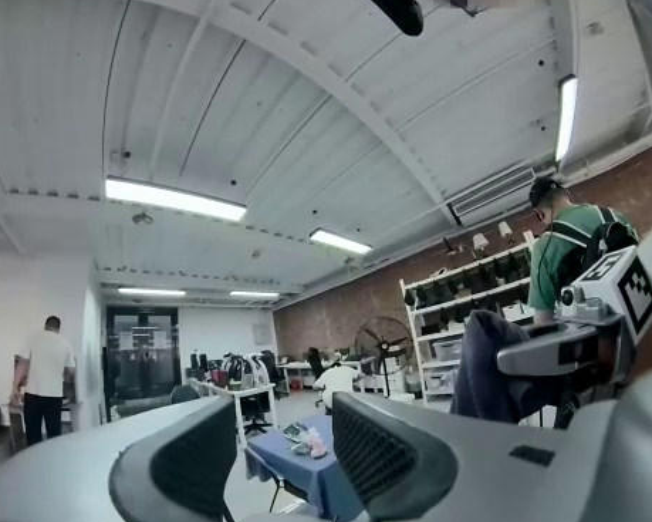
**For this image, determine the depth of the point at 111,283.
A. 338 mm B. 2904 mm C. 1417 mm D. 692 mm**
B

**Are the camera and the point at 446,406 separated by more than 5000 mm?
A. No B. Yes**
A

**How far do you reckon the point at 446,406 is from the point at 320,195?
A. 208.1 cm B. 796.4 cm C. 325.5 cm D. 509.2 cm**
C

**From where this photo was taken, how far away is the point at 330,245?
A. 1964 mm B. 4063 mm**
B

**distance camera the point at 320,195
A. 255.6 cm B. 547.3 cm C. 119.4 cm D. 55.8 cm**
A

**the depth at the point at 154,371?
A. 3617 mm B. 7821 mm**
A

